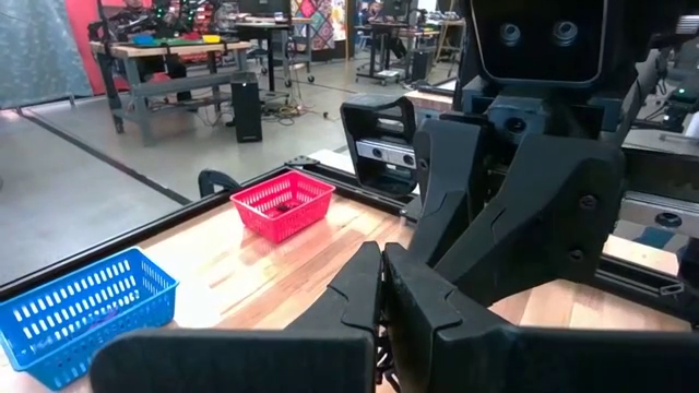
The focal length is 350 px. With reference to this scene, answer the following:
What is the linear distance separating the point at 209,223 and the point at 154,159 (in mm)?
2812

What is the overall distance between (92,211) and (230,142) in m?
1.413

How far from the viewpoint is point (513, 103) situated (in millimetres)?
134

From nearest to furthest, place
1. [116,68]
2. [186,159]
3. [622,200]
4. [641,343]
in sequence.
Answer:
[641,343], [622,200], [186,159], [116,68]

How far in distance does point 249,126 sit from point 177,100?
1069 millimetres

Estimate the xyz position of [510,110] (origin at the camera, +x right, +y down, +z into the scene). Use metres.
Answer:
(0.059, -0.033, 0.131)

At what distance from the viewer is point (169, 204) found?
2.379m

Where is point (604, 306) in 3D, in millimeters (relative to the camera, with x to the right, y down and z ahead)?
(348, 147, 482)

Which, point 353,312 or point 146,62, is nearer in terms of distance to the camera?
point 353,312

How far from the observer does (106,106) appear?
4431mm

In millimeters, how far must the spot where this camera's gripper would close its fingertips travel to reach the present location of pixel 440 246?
20

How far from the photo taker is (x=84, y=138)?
3416mm

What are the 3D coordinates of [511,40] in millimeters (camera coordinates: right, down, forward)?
(60, -60, 132)

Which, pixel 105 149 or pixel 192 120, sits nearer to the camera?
pixel 105 149

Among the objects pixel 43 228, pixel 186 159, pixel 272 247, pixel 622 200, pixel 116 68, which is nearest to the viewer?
pixel 622 200

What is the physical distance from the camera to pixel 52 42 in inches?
151.67

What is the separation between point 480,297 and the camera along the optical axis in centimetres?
11.4

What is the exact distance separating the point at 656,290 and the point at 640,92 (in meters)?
0.469

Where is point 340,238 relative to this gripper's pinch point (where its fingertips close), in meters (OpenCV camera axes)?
(-0.030, 0.048, 0.497)

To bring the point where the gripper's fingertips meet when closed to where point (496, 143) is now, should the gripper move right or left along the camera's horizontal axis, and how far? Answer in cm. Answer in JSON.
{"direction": "right", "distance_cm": 4.7}

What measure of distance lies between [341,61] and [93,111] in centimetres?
333.9

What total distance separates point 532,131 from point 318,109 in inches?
176.09

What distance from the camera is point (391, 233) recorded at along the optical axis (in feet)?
2.056

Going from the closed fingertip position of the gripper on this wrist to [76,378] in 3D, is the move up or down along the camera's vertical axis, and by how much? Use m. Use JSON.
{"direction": "down", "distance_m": 0.164}

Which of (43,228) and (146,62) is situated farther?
(146,62)

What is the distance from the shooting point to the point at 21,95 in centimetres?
379.2

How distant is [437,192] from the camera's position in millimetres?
129
